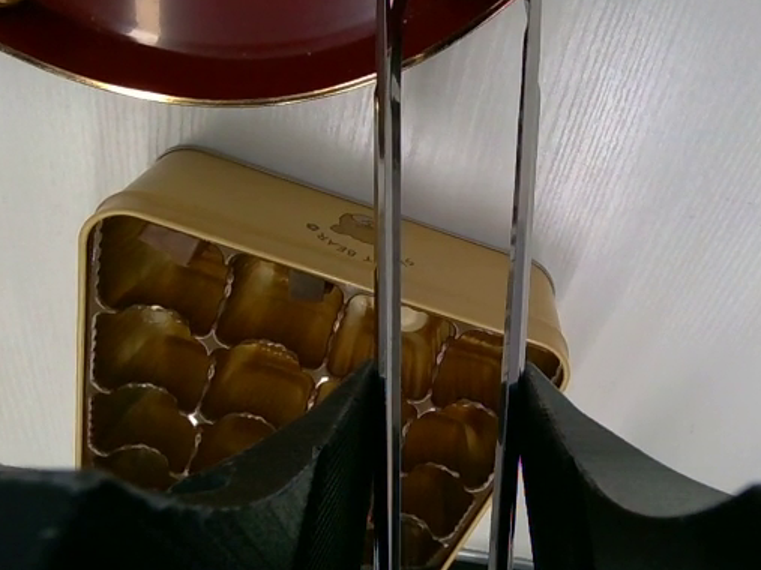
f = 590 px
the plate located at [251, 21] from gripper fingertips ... 14.4 centimetres
